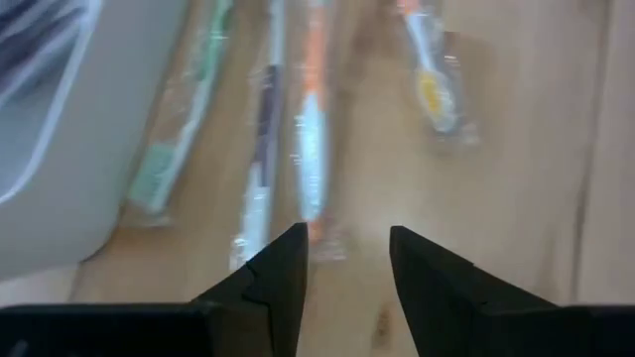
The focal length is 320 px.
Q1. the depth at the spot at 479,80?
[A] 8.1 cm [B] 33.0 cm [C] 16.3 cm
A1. [C] 16.3 cm

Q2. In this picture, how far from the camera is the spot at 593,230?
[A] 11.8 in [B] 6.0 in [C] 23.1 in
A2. [B] 6.0 in

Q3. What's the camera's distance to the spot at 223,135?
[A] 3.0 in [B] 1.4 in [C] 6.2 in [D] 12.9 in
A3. [C] 6.2 in

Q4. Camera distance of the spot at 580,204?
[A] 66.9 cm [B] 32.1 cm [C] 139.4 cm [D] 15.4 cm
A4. [D] 15.4 cm

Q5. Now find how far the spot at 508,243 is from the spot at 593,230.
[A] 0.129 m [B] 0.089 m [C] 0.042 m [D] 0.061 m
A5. [C] 0.042 m

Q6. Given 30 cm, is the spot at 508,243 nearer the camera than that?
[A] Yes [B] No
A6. [A] Yes

